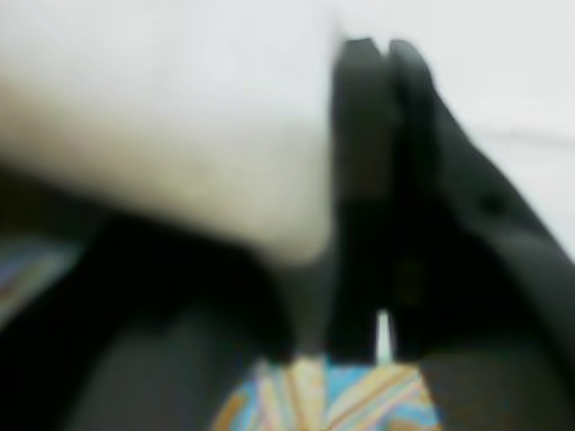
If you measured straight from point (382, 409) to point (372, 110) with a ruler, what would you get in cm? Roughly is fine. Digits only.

7

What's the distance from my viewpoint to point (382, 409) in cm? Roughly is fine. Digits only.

15

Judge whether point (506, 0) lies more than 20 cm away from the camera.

No

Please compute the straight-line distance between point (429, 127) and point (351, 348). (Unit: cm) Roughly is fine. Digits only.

3

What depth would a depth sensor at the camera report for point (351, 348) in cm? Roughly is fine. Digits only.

10

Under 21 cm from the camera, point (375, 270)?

Yes

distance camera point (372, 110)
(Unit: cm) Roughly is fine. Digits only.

10

